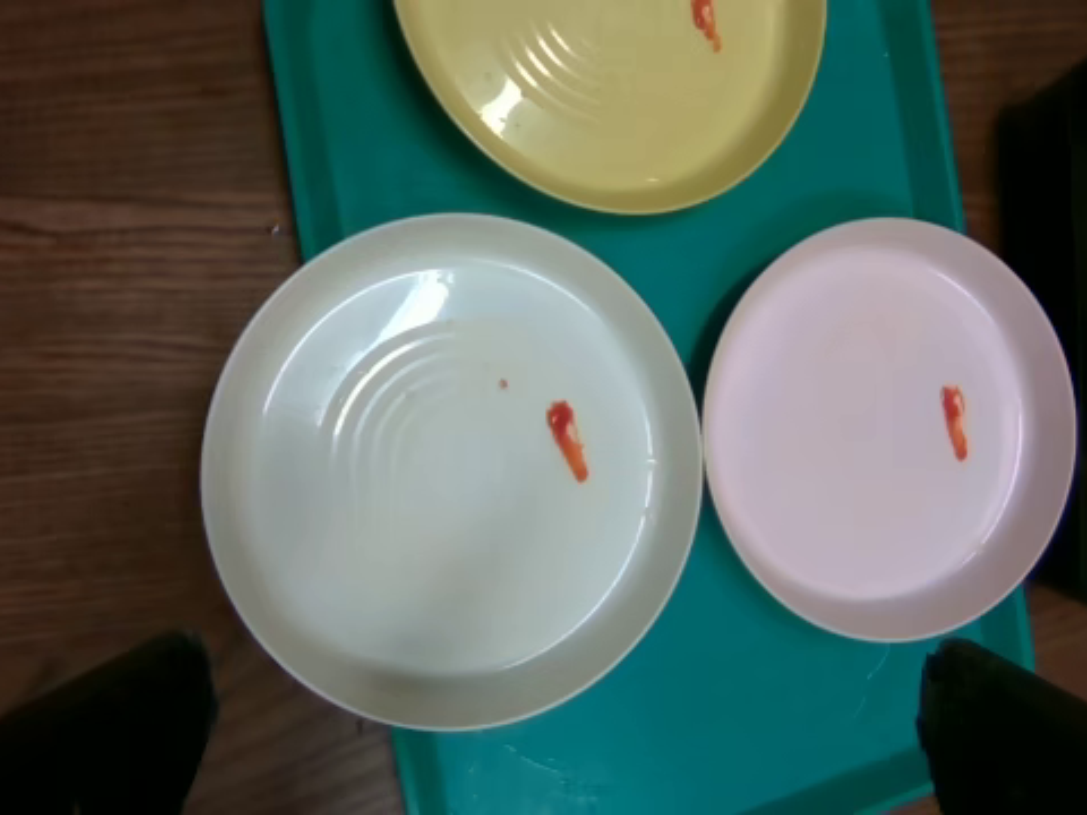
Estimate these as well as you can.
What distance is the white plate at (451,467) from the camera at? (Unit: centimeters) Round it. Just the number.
28
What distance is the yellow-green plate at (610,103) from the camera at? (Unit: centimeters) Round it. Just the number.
31
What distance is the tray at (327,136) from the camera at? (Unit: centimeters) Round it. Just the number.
28
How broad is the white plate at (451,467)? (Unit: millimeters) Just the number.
183
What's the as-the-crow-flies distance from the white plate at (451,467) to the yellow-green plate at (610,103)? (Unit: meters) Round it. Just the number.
0.17
